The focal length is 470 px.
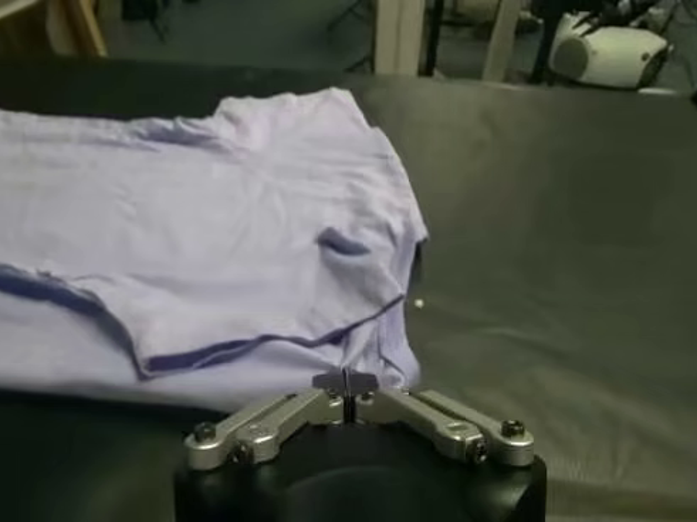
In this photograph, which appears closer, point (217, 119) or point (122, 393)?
point (122, 393)

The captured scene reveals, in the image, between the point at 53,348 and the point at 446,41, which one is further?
the point at 446,41

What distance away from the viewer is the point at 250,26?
10.461ft

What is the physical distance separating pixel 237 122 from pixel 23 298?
0.26 meters

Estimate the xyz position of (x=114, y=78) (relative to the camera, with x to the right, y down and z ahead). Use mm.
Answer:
(-294, -228, 567)

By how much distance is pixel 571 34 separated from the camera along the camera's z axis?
2.43 metres

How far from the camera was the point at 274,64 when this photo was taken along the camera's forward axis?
8.900 ft

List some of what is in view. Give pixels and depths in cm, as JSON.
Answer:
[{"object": "shirt", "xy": [149, 214], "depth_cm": 36.4}]

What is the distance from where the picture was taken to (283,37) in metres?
3.04

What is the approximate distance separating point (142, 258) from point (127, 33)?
11.089 feet

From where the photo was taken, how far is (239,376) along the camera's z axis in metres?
0.26

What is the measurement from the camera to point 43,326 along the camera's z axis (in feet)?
0.91

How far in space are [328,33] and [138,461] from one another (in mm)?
3317

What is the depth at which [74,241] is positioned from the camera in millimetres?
338

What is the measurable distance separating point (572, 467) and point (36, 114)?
59.3 centimetres

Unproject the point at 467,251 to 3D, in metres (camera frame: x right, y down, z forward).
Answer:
(0.089, -0.007, 0.356)

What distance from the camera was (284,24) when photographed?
322.9 cm

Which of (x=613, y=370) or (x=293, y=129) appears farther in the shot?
(x=293, y=129)
